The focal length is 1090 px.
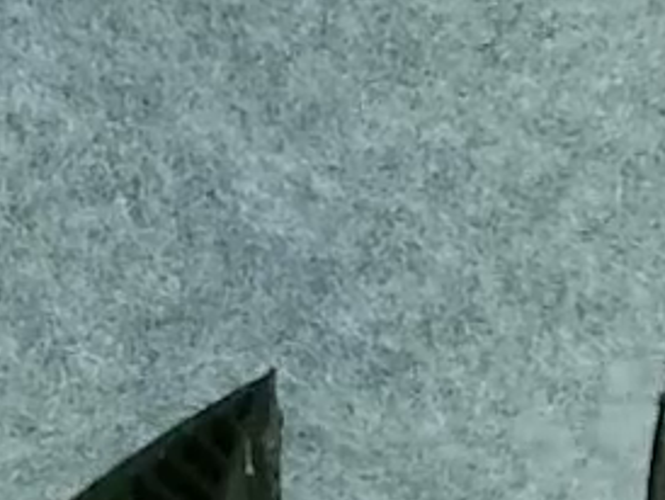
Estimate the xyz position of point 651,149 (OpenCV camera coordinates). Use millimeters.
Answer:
(56, -18, 191)

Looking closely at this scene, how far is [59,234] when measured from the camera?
0.20 meters

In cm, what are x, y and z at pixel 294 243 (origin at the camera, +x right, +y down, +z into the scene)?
(-0.7, -0.1, 19.8)

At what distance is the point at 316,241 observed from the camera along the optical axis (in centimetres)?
19.7

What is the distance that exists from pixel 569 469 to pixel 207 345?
69mm

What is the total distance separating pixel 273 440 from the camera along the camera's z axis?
0.419 feet

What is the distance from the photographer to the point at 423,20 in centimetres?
19.4

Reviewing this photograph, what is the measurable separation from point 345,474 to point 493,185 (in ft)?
0.19

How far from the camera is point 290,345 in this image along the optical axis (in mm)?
199

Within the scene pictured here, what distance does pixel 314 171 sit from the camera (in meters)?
0.20

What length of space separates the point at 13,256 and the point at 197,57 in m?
0.05

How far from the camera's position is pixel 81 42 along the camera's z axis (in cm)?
20.0

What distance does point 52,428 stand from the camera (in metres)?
0.20

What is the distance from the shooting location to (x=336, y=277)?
19.7cm

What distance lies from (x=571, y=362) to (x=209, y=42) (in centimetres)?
8.7

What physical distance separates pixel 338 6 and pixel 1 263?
0.255 feet

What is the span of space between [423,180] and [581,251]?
3.0cm

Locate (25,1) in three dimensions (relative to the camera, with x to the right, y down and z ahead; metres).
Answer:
(-0.056, -0.045, 0.200)
